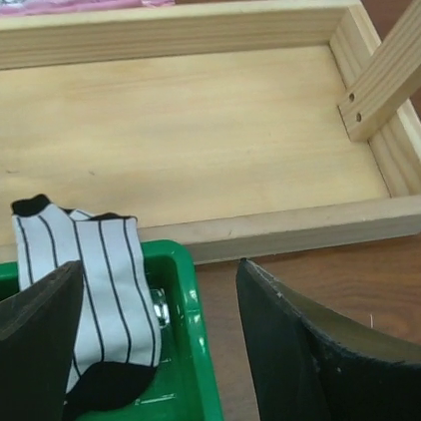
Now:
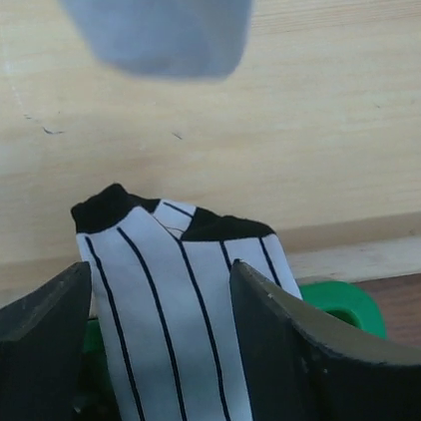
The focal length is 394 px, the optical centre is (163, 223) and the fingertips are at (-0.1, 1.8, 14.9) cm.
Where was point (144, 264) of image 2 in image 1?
[50, 232]
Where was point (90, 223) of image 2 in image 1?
[21, 211]
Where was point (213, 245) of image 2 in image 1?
[94, 223]
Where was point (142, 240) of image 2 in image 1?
[51, 220]
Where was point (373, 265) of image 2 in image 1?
[194, 235]
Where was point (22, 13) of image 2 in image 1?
out of view
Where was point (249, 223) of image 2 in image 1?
[120, 214]
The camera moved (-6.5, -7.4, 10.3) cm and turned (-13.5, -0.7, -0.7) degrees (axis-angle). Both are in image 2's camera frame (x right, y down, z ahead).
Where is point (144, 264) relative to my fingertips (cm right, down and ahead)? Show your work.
Same point in image 1: (50, 232)
Lens distortion: small
Corrected for the turn = (50, 232) rotated by (13.5, 0.7, 0.7) degrees = (53, 137)
Disparity in y = 137 - 264 = -127 px
Pixels from centre = 137 - 223 = -86 px
Depth = (focal length × move down - pixels from centre × move ahead) / disparity = (394 × (-7.4) - (-86) × 10.3) / (-127) = (-2915.6 - (-885.8)) / (-127) = -2029.8 / (-127) = 16.0 cm
Right of the camera = (x - centre x) × depth / focal length = (144 - 163) × 16.0 / 394 = -0.8 cm
Down from the camera = (y - centre y) × depth / focal length = (264 - 223) × 16.0 / 394 = 1.7 cm
From the fingertips = (right, down, depth) - fingertips = (-0.8, 1.7, 16.0) - (-0.1, 1.8, 14.9) = (-0.7, -0.1, 1.1) cm
Would the fingertips close on that exact spot? maybe
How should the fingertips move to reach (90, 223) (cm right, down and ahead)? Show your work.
Same point in image 1: (21, 211)
Lens distortion: small
Corrected for the turn = (21, 211) rotated by (13.5, 0.7, 0.7) degrees = (22, 114)
Disparity in y = 114 - 223 = -109 px
Pixels from centre = 114 - 223 = -109 px
Depth = (focal length × move down - pixels from centre × move ahead) / disparity = (394 × (-7.4) - (-109) × 10.3) / (-109) = (-2915.6 - (-1122.7)) / (-109) = -1792.9 / (-109) = 16.4 cm
Right of the camera = (x - centre x) × depth / focal length = (90 - 163) × 16.4 / 394 = -3.0 cm
Down from the camera = (y - centre y) × depth / focal length = (223 - 223) × 16.4 / 394 = 0.0 cm
From the fingertips = (right, down, depth) - fingertips = (-3.0, 0.0, 16.4) - (-0.1, 1.8, 14.9) = (-2.9, -1.8, 1.5) cm
Would the fingertips close on that exact spot? no
